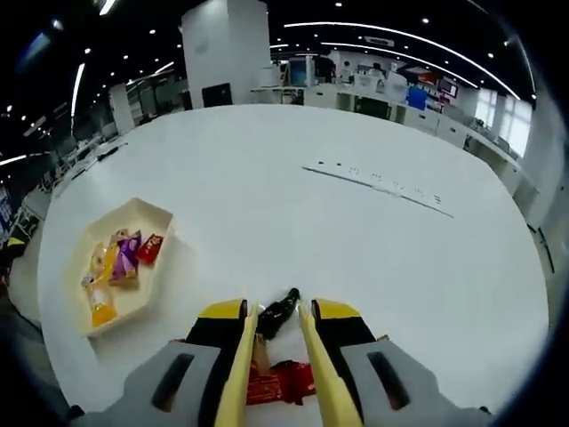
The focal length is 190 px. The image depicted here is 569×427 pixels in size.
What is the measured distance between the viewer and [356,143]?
0.42 metres

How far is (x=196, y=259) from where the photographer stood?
0.19m

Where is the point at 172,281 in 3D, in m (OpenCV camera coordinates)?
(-0.118, 0.068, 0.171)

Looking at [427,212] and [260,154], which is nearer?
[427,212]

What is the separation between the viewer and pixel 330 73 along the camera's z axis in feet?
10.19

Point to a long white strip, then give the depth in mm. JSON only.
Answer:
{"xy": [380, 181], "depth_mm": 288}

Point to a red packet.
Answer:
[283,382]

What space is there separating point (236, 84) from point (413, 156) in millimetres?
2639

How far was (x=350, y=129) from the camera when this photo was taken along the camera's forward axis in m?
0.50

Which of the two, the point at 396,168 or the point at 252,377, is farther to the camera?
the point at 396,168

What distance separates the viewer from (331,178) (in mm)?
298

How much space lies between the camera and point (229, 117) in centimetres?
67.6

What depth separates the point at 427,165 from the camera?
34.7cm

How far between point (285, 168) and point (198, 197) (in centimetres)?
15.7

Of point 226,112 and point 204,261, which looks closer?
point 204,261

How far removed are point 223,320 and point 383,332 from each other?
0.14m

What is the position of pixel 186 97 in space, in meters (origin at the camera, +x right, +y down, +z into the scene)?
(-1.719, -2.194, 2.572)

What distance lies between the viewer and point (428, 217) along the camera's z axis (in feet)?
0.73

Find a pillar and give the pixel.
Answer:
(227, 53)

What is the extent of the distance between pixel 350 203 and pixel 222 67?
287.3 cm
